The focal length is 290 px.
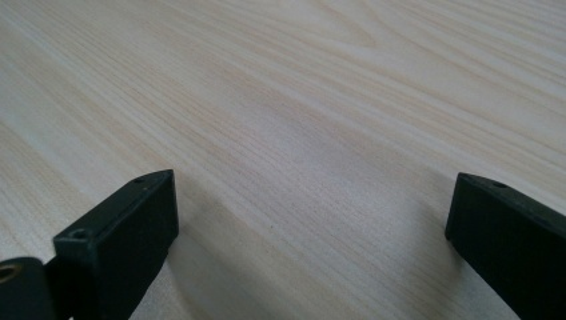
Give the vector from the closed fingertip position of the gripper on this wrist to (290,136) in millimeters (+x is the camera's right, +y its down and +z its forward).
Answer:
(-6, -16, 4)

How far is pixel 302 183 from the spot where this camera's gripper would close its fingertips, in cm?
0.6

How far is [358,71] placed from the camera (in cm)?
13.2

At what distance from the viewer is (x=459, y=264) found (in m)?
0.094

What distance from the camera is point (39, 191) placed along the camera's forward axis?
10.7 cm

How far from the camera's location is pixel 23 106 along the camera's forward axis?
0.409 feet

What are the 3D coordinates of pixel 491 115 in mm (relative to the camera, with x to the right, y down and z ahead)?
(88, -19, 121)

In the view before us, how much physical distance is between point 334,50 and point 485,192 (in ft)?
0.311

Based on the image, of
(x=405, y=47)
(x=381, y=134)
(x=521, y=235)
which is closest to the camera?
(x=521, y=235)

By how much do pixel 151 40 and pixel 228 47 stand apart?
1.54 inches

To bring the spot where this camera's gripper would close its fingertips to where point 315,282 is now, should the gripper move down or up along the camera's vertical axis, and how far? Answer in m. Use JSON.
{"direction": "down", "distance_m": 0.032}

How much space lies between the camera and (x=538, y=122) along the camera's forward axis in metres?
0.119

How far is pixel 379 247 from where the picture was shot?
0.097m

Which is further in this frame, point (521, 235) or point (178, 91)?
point (178, 91)

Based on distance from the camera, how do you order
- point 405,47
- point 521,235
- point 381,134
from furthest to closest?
point 405,47 → point 381,134 → point 521,235

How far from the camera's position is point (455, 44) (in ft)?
0.460

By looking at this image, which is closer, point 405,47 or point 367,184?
point 367,184

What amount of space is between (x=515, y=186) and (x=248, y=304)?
0.342 ft

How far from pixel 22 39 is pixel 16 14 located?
0.85 inches

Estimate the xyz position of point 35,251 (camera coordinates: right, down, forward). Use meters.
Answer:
(-0.083, 0.031, 0.097)

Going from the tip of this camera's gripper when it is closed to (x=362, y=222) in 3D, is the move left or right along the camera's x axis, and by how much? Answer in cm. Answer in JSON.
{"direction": "right", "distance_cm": 1.9}

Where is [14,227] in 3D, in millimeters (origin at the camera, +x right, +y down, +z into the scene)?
(-93, 24, 100)

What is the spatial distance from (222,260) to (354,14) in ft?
0.444

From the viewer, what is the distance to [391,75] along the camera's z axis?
0.131 meters

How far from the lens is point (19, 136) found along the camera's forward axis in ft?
0.386

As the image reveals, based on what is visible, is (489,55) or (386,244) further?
(489,55)

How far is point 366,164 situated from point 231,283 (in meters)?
0.064
